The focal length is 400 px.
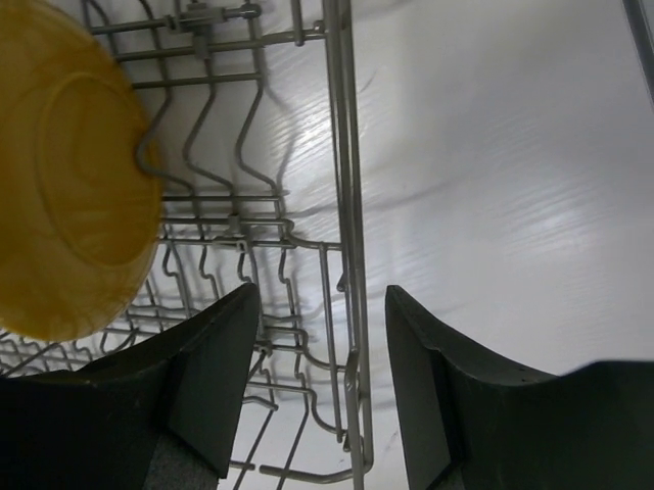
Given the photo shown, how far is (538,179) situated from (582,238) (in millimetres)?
43

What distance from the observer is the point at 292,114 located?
0.22m

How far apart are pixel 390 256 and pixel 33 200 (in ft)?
0.59

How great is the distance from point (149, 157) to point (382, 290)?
16.5 cm

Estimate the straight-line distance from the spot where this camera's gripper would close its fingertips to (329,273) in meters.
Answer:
0.11

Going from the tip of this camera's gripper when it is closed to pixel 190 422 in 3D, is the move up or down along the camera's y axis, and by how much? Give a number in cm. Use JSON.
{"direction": "down", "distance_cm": 1.8}

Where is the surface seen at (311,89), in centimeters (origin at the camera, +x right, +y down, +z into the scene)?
(-1.3, -8.2, 21.3)

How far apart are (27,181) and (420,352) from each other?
0.514 ft

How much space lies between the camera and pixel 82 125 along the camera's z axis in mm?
183

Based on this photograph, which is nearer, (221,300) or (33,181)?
(221,300)

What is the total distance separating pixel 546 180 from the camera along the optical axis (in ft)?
0.68

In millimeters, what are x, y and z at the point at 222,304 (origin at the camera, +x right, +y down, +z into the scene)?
(-34, 19, 119)

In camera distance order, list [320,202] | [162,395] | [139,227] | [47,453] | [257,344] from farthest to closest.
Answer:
[257,344] > [320,202] > [139,227] > [162,395] > [47,453]

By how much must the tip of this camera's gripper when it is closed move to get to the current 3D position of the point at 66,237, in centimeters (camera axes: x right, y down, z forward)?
(-10.6, -2.1, 1.6)

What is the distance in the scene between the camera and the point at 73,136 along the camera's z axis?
0.579 ft

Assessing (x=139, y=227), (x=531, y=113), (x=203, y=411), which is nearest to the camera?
(x=203, y=411)

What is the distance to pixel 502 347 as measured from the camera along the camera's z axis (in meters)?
0.26

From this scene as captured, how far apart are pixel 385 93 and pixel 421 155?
0.04 metres

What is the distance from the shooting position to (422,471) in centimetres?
8.3

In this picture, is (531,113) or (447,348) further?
(531,113)

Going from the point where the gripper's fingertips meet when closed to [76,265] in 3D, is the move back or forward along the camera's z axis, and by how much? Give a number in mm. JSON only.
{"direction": "forward", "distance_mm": 19}

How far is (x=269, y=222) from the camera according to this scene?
0.827 feet

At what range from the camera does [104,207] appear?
19.1cm

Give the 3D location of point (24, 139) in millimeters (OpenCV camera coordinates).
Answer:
(-119, -39, 151)

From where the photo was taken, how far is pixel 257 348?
1.008 ft

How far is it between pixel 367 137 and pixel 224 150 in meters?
0.09

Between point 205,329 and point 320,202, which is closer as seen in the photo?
point 205,329
